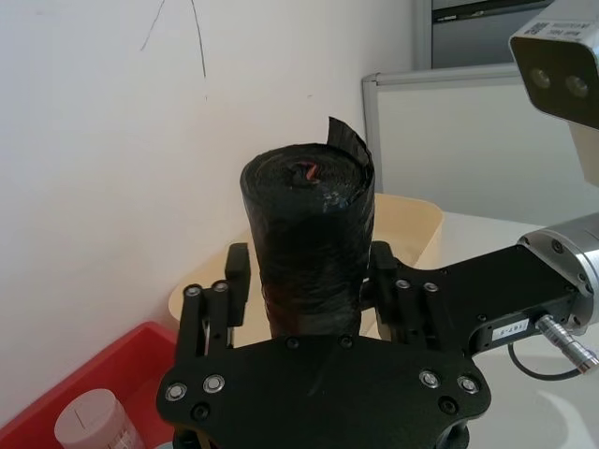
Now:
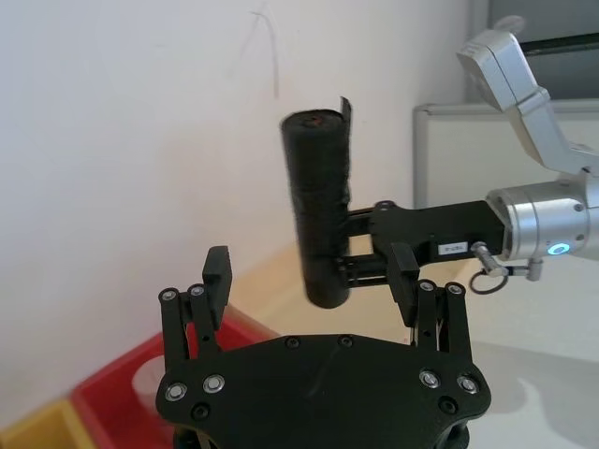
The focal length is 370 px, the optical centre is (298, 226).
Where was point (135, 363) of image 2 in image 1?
[57, 404]
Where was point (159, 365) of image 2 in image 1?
[87, 404]
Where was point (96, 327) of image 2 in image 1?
[1, 371]
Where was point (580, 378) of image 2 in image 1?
[544, 350]
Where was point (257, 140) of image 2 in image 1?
[187, 126]
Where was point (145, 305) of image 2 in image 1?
[67, 332]
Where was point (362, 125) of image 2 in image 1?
[307, 101]
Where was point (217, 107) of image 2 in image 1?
[130, 89]
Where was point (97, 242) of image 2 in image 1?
out of view
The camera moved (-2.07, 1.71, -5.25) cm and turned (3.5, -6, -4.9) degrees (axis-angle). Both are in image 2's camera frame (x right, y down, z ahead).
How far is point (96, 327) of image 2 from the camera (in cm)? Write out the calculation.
In image 1: (1, 371)
Lens distortion: small
Without the rotation = (1, 371) rotated by (-3.5, 6, 4.9) degrees = (43, 362)
Parallax in x = 43 − 96 = -53 px
Pixels from centre = 43 − 298 = -255 px
Depth = (focal length × move right − pixels from centre × move ahead) ÷ parallax = (370 × (-2.07) − (-255) × (-5.25)) ÷ (-53) = (-765.9 − 1338.75) ÷ (-53) = -2104.65 ÷ (-53) = 39.7 cm
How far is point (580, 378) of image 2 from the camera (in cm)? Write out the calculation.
In image 1: (544, 350)
Lens distortion: small
Without the rotation = (544, 350) rotated by (-3.5, 6, 4.9) degrees = (598, 412)
Parallax in y = 412 − 378 = 34 px
Pixels from centre = 412 − 226 = 186 px
Depth = (focal length × move down − pixels from centre × move ahead) ÷ parallax = (370 × 1.71 − 186 × (-5.25)) ÷ 34 = (632.7 − (-976.5)) ÷ 34 = 1609.2 ÷ 34 = 47.3 cm
